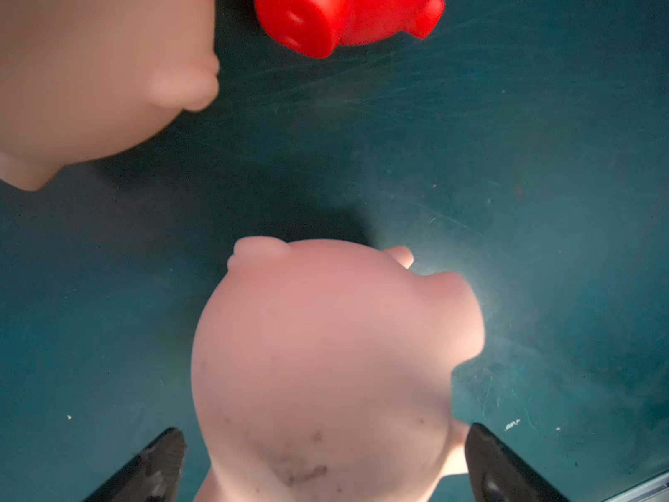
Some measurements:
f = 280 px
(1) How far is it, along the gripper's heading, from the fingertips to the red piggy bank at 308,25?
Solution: 54 mm.
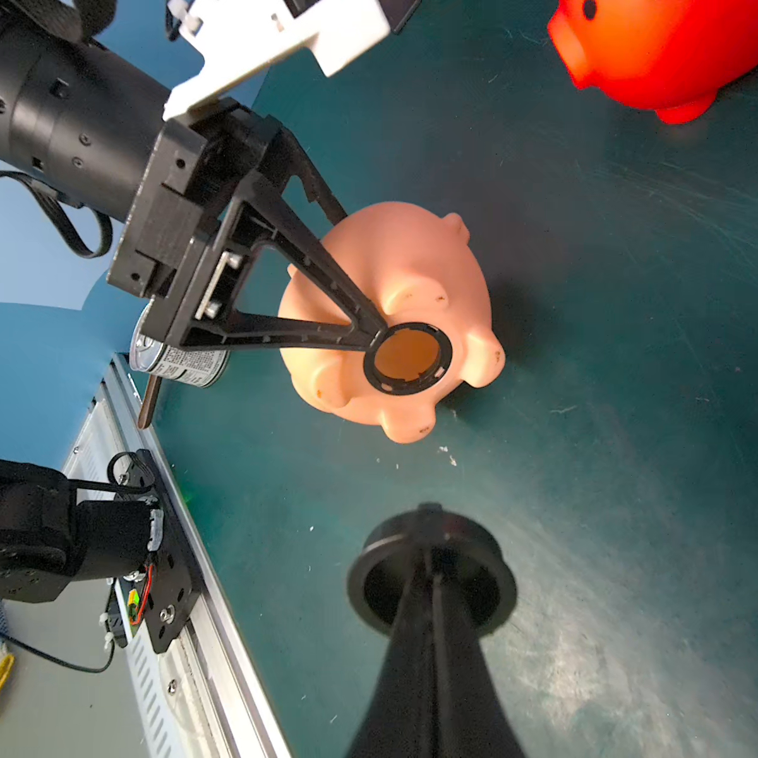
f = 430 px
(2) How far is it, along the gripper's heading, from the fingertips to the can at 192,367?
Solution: 307 mm.
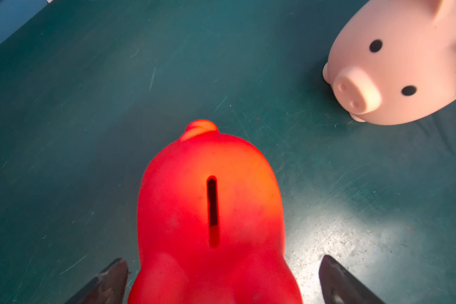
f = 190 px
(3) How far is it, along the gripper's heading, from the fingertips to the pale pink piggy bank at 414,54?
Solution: 75 mm.
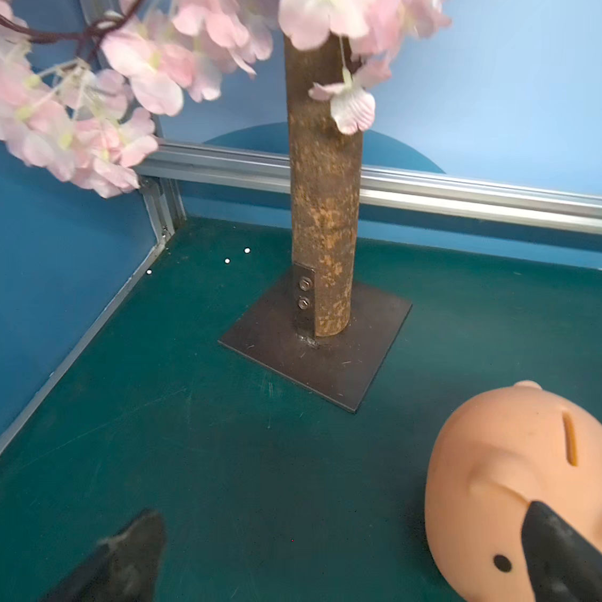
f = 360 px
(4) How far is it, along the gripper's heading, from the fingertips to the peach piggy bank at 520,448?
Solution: 51 mm.
